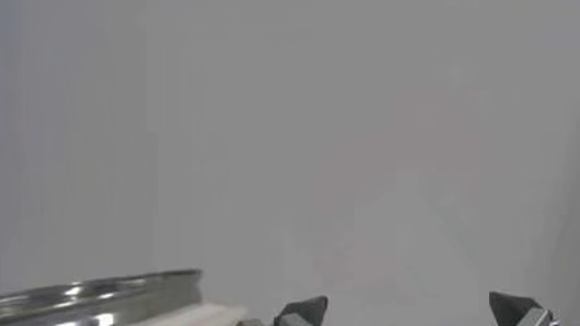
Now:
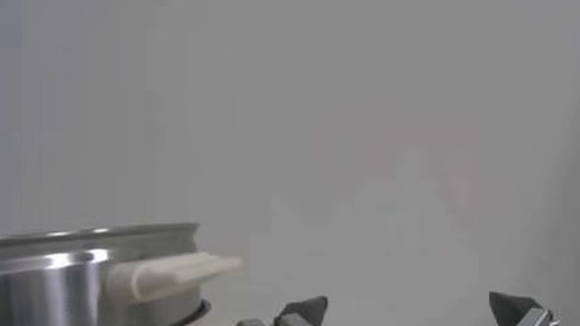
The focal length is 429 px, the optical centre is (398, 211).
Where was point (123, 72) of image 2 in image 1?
[123, 108]
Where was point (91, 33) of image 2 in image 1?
[90, 71]
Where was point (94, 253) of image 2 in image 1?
[100, 319]
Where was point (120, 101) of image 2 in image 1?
[120, 138]
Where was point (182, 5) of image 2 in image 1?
[179, 41]
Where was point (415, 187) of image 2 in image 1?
[417, 213]
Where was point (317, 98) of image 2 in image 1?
[316, 127]
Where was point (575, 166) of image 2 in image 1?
[576, 186]
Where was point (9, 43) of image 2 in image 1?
[10, 84]
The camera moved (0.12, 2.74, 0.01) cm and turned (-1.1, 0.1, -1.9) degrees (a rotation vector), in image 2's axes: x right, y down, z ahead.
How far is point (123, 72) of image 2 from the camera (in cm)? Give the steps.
Match in image 1: (123, 108)
Lens distortion: small
Corrected for the turn = (123, 108) rotated by (1.1, -0.1, 1.9) degrees = (124, 90)
Shift in y = 90 - 72 = 18 px
Pixels from centre = 90 - 211 = -121 px
Depth = (focal length * move down - pixels from centre * move ahead) / shift = (429 * 2.74 - (-121) * 0.01) / 18 = (1175.46 - (-1.21)) / 18 = 1176.67 / 18 = 65.4 cm
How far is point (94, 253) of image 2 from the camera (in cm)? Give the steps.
Match in image 1: (100, 319)
Lens distortion: small
Corrected for the turn = (100, 319) rotated by (1.1, -0.1, 1.9) degrees = (97, 301)
Shift in y = 301 - 253 = 48 px
Pixels from centre = 301 - 211 = 90 px
Depth = (focal length * move down - pixels from centre * move ahead) / shift = (429 * 2.74 - 90 * 0.01) / 48 = (1175.46 - 0.9) / 48 = 1174.56 / 48 = 24.5 cm
